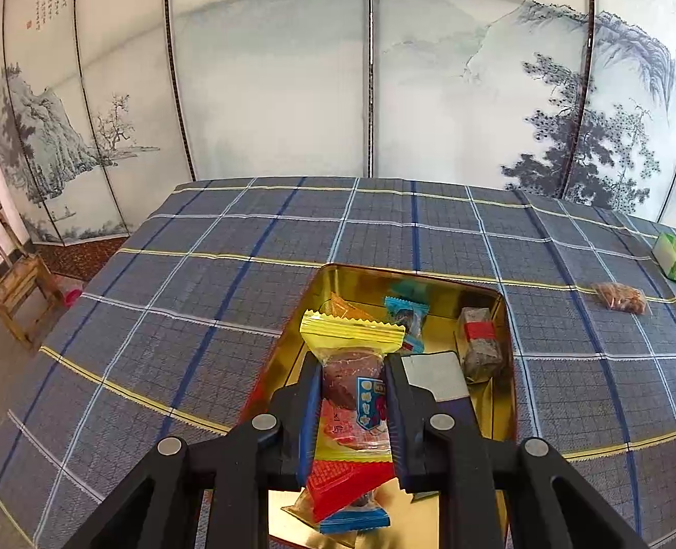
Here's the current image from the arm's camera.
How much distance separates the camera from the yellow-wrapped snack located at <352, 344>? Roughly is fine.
5 inches.
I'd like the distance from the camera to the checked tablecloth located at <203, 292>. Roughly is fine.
14 inches.
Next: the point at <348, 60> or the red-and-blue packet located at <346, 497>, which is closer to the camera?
The red-and-blue packet located at <346, 497>.
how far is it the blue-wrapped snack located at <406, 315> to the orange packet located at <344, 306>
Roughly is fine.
2 inches.
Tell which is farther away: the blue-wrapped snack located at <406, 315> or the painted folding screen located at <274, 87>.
The painted folding screen.
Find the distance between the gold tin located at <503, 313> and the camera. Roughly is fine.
10 inches.
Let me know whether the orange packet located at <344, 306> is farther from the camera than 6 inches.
Yes.
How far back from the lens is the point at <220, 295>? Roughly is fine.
14 inches.
